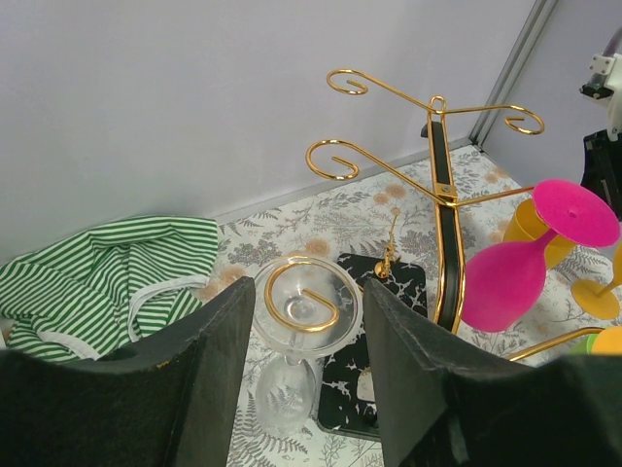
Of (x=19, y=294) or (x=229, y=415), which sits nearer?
(x=229, y=415)

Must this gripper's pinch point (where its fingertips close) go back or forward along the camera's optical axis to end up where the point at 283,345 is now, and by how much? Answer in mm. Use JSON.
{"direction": "forward", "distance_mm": 65}

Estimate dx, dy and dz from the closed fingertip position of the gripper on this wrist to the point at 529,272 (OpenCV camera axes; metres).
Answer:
(0.216, 0.015, 0.219)

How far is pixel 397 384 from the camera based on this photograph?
0.091 metres

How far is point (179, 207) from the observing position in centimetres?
61.6

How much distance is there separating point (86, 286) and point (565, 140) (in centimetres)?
88.0

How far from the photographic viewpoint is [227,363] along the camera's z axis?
0.109 m

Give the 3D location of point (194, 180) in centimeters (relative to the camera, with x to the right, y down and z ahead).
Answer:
(-18.6, -9.1, 59.1)

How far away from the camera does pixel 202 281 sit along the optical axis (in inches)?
21.95

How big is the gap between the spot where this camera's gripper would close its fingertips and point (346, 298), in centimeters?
9.1

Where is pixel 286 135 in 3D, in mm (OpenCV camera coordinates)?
(-45, -168, 619)

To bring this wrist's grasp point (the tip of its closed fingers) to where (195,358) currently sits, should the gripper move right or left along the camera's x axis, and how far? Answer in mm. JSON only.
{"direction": "left", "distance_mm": 21}

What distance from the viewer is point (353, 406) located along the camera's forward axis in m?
0.459

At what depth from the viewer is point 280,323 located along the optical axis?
0.221 metres

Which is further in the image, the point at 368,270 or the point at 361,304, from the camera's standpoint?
the point at 368,270

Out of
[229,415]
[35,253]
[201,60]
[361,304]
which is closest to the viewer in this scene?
[229,415]

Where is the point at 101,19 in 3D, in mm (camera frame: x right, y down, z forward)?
(-216, -223, 381)

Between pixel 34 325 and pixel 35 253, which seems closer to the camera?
pixel 34 325

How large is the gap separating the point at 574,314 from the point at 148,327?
0.637 meters

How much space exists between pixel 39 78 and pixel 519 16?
2.537 feet

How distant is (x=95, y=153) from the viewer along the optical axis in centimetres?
47.9

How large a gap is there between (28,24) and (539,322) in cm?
73.7

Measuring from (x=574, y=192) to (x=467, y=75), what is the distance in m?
0.500

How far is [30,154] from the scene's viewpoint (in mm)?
440

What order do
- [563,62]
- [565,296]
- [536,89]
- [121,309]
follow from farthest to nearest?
[536,89], [563,62], [565,296], [121,309]

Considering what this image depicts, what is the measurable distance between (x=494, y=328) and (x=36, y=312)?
1.857ft

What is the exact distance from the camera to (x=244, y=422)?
17.84 inches
